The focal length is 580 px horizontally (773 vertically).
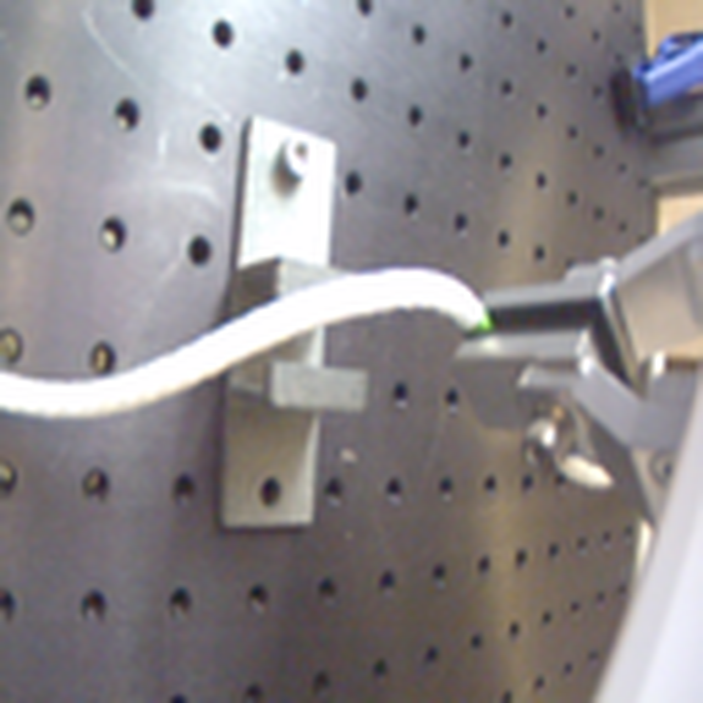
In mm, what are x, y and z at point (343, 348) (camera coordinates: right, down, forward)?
(-4, -2, 181)

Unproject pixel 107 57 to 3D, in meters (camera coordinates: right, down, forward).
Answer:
(-0.066, -0.059, 0.135)

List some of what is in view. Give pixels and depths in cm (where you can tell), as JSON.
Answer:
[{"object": "fixture", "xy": [282, 315], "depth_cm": 10.6}, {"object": "cable", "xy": [167, 365]}]

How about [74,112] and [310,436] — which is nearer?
[74,112]

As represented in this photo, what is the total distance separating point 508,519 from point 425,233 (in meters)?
0.096

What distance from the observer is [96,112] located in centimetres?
13.4

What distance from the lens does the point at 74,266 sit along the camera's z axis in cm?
13.3

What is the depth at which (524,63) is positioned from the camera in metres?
0.233

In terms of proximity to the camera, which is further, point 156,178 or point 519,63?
point 519,63

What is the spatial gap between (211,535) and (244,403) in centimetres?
3.0

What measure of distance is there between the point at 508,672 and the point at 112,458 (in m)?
0.182

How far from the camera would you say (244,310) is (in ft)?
0.512

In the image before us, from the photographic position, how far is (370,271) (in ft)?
0.613

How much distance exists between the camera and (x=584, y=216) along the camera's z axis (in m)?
0.261

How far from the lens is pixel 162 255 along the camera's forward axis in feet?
0.481

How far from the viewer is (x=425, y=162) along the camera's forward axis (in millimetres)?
200

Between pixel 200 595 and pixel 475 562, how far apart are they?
4.40 inches

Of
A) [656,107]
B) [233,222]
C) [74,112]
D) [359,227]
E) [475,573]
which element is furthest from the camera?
[656,107]
